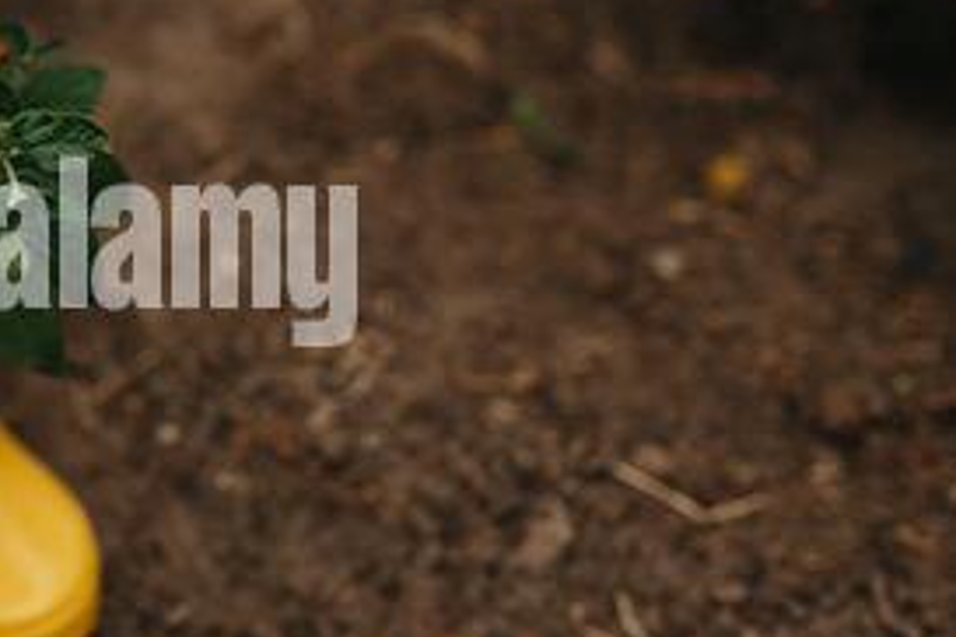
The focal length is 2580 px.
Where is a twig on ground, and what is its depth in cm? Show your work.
Pixel: (688, 502)
Opposite edges: (614, 477), (758, 512)
Size in the image = √((758 - 614)² + (512 - 477)²) = 148 px
Physical size ≈ 6.4 cm
Distance from the camera = focal length · physical size / size in the image = 2580 · 6.4 / 148 = 111.6 cm
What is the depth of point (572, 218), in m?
1.259
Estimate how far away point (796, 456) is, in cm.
114.2
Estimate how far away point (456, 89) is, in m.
1.320
